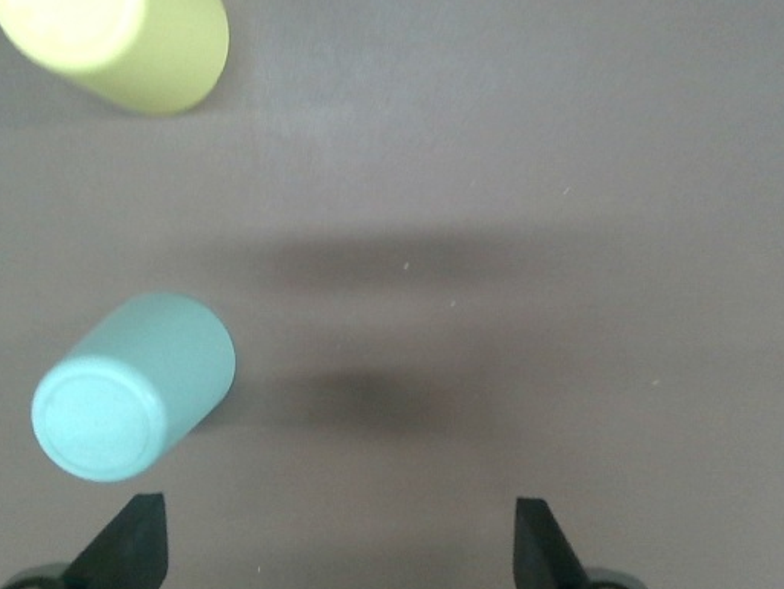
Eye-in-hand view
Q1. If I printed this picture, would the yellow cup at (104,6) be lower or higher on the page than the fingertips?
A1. Higher.

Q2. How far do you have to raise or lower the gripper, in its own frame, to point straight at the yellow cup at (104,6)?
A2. 155 mm up.

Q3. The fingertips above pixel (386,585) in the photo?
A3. Yes.

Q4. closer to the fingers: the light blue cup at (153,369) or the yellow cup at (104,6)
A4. The light blue cup.

